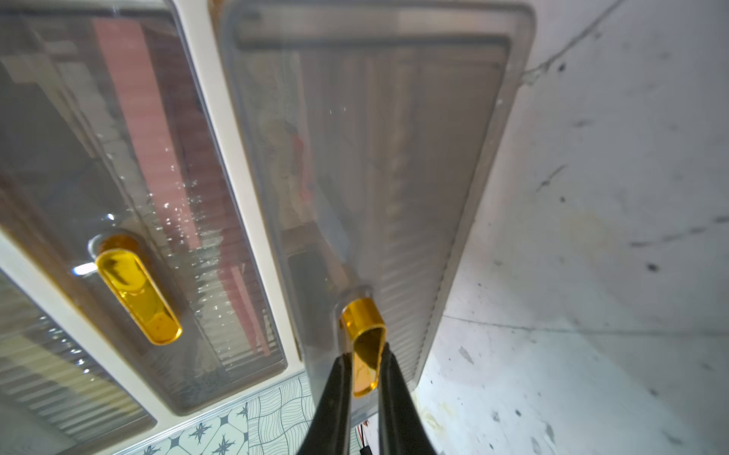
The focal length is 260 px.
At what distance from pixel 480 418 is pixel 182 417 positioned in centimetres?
17.9

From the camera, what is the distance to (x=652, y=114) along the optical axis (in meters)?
0.05

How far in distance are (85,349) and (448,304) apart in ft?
0.59

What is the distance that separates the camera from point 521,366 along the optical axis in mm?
101

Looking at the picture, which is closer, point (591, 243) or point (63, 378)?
point (591, 243)

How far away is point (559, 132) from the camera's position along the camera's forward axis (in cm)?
7.0

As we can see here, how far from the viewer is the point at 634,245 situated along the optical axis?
2.39 inches

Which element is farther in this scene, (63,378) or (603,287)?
(63,378)

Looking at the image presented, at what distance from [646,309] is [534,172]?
1.63 inches

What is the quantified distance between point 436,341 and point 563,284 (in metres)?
0.10

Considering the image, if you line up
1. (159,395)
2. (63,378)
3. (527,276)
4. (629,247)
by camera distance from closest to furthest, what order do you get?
(629,247) < (527,276) < (63,378) < (159,395)

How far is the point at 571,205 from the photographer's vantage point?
0.234ft

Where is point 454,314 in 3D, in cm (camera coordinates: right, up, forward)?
(5.0, -4.5, 13.5)

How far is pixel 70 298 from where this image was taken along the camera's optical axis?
10.4 centimetres

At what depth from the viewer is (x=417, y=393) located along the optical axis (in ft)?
0.68

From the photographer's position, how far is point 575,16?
6.1 centimetres

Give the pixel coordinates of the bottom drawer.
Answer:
[395, 177]

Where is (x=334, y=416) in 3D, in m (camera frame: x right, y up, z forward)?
(-0.006, -0.044, 0.061)
